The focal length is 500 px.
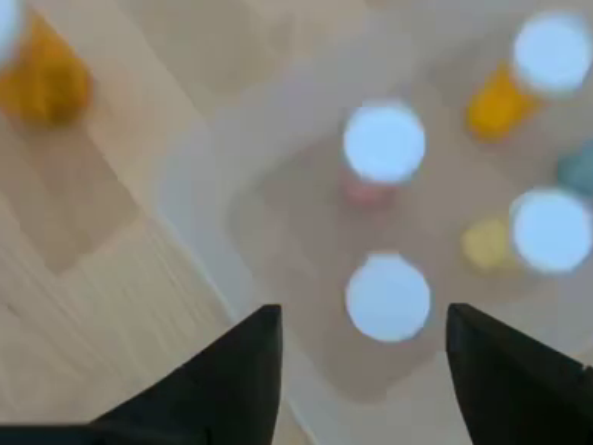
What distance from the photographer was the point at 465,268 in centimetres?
21.0

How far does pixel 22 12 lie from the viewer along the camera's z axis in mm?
165

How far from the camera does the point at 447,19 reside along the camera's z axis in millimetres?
225

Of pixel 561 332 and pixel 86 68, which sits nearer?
pixel 561 332

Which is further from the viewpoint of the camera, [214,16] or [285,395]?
[214,16]

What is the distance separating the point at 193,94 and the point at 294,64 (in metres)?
0.047

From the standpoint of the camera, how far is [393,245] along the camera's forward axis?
0.213 metres

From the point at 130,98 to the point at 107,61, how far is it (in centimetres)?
2.1

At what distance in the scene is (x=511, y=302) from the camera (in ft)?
0.681

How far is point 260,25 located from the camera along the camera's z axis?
22.8 centimetres

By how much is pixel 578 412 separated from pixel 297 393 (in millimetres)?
159

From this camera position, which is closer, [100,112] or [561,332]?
[561,332]

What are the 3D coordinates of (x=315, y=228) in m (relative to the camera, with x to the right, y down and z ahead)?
(0.009, 0.003, 0.215)

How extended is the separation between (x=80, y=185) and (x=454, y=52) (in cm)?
17.7

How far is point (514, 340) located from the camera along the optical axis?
0.271 feet

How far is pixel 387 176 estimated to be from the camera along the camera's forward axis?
154 millimetres

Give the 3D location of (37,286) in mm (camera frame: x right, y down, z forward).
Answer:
(-112, 28, 217)

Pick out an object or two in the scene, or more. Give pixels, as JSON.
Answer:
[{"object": "clear bin", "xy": [321, 366]}]
